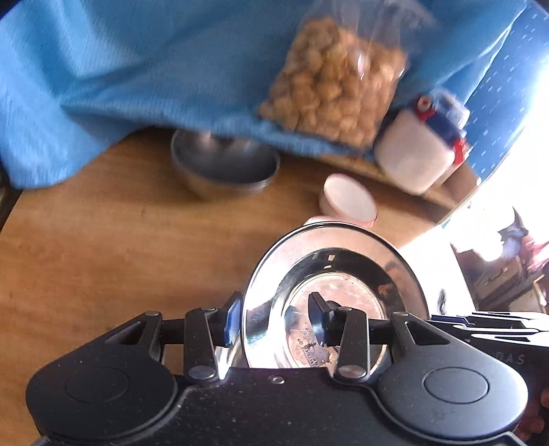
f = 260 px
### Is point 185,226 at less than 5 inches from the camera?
No

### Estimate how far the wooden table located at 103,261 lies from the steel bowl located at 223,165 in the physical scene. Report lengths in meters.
Around 0.176 meters

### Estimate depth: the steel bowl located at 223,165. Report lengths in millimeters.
Around 297 millimeters

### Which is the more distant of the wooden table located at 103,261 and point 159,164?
Point 159,164

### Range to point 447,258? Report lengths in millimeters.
Around 430 millimeters

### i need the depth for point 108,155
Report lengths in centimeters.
Around 26.7 centimeters

